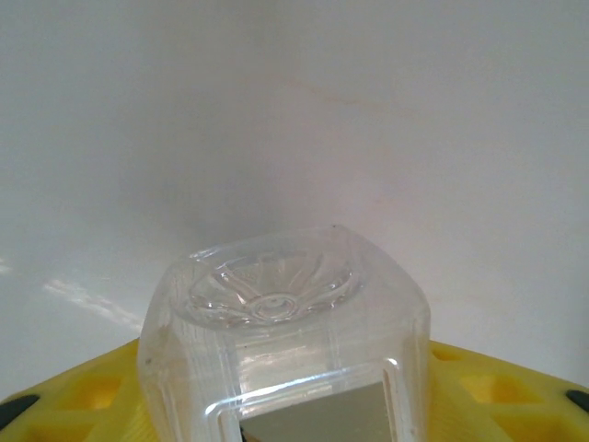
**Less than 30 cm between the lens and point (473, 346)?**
Yep.

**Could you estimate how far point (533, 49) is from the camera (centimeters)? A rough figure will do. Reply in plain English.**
It's about 15 cm away.

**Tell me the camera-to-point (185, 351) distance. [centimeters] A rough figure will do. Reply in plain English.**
Around 8 cm.

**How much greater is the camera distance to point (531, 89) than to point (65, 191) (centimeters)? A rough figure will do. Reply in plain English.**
It's 4 cm deeper.

